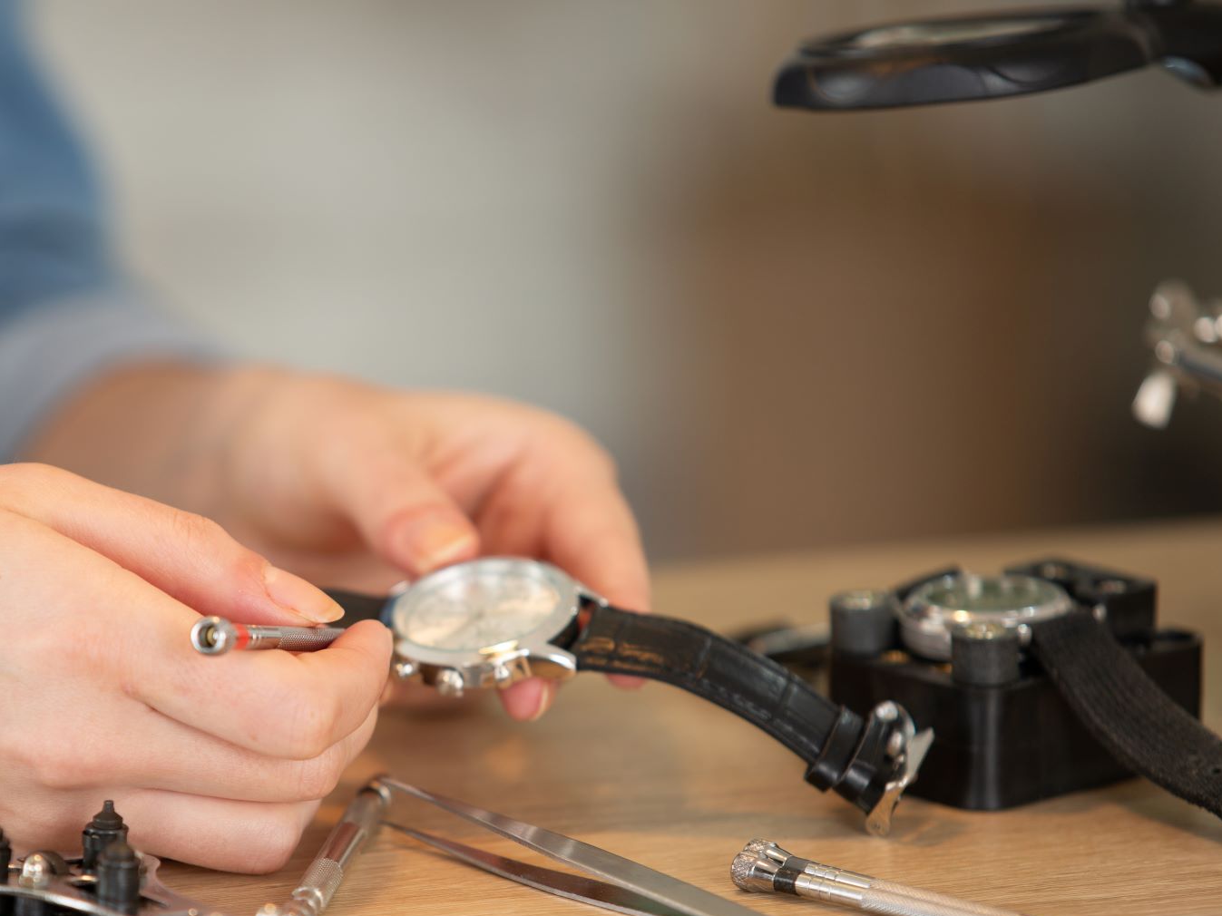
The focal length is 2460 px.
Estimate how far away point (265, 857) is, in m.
0.521
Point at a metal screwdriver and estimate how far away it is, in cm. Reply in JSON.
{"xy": [907, 902], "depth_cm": 49.4}
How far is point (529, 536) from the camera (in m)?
0.649
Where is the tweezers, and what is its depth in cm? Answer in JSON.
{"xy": [625, 882], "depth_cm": 50.9}
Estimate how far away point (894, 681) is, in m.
0.561
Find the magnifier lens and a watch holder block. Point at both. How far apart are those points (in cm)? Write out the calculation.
Magnifier lens: pixel (951, 34), depth ≈ 56.8 cm
Watch holder block: pixel (1023, 706), depth ≈ 55.2 cm
Difference in the image plane ≈ 15.5 cm
Depth difference = 56.8 - 55.2 = 1.6 cm
Distance = sqrt(difference in the image plane^2 + depth difference^2) = sqrt(15.5^2 + 1.6^2) = 15.6 cm
